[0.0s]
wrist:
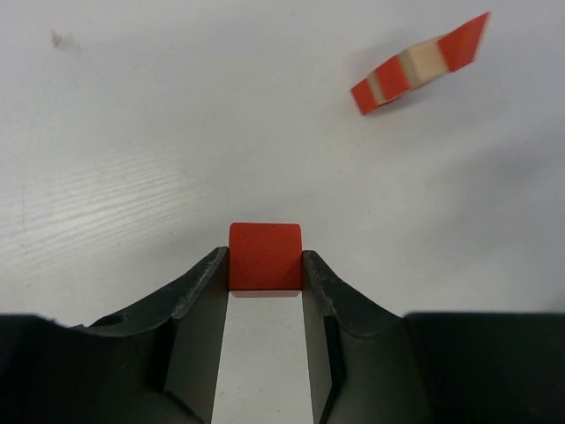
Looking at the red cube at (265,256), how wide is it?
2.9 cm
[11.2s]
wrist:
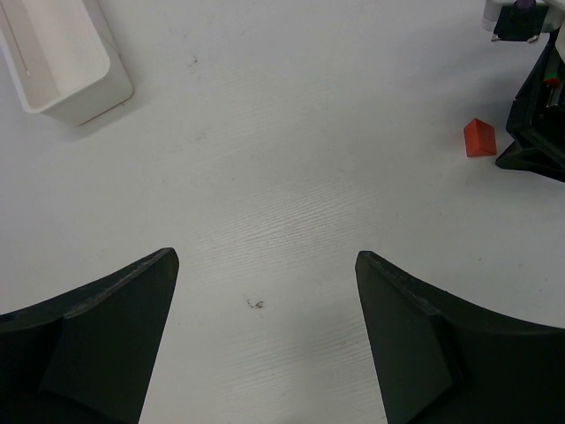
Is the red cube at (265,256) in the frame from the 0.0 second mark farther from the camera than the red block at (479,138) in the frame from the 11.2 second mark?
nope
